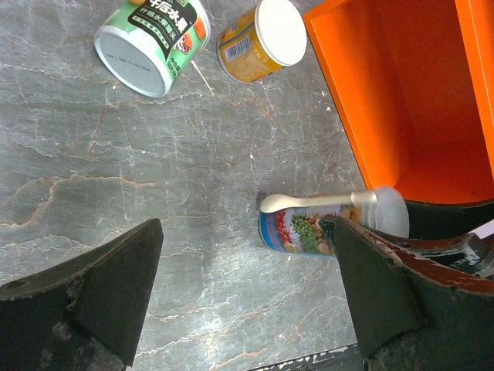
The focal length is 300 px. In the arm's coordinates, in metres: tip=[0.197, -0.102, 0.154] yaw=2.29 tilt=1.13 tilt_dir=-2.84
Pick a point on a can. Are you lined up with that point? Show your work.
Can: at (266, 42)
Where the gripper would land if it went straight down: (137, 220)
Offset right in the image ≈ 0.089 m
Offset up in the image ≈ 0.164 m
Image right, in the arm's axes = (cos(yaw), sin(yaw)) = (cos(2.29), sin(2.29)) = (-0.659, 0.752)
Image up, in the arm's axes = (-sin(yaw), cos(yaw)) = (-0.752, -0.659)
Move = offset right × image right + offset up × image up = 0.089 × (-0.659, 0.752) + 0.164 × (-0.752, -0.659) = (-0.182, -0.041) m
Target = tip + move = (0.197, -0.102) + (-0.182, -0.041) = (0.015, -0.143) m
Length of the move = √((-0.182)² + (-0.041)²) = 0.187 m
Lined up (within 0.02 m)? 0.187 ≥ 0.02, so no
